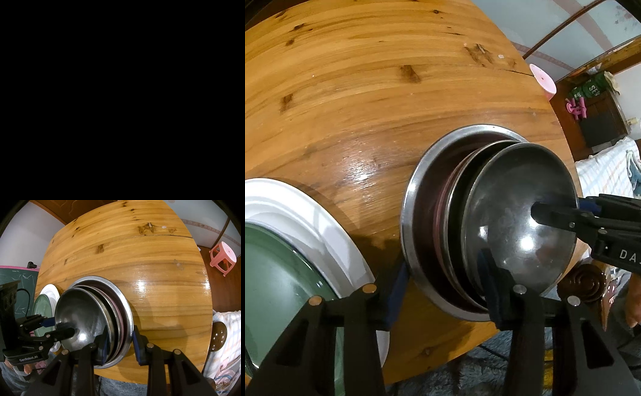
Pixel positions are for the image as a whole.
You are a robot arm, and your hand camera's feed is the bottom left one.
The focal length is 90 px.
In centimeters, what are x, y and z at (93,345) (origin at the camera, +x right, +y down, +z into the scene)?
(-2.6, 3.9, 7.8)

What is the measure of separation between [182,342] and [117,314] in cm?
12.9

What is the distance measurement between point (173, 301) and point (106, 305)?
0.11 m

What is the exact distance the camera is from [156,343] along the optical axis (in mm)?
142

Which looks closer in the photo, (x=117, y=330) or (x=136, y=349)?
(x=136, y=349)

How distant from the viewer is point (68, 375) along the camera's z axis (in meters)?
0.05

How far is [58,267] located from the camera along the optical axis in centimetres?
25.6

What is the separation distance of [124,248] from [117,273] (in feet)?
0.21

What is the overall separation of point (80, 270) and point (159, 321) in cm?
21.7

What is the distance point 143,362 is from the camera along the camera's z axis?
6.5 centimetres

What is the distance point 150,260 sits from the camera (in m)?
0.16

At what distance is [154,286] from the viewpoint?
152 mm

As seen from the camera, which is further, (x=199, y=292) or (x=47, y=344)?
(x=199, y=292)

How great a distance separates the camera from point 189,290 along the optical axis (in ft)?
0.43

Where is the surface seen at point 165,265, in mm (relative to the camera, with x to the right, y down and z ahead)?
(84, -72, 148)

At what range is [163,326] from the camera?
14.2 centimetres
